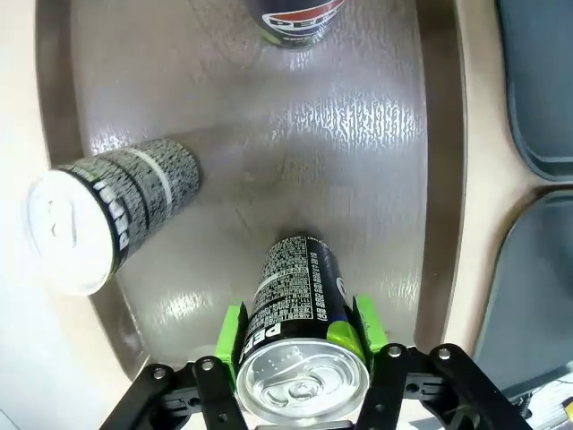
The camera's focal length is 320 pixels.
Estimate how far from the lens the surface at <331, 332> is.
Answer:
About 11.1 cm.
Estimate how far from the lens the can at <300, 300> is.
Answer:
About 13.0 cm.
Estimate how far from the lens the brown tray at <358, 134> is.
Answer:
About 20.3 cm.
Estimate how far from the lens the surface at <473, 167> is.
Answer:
About 21.0 cm.
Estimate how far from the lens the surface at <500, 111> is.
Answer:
About 19.3 cm.
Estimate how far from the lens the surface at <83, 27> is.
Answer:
About 17.7 cm.
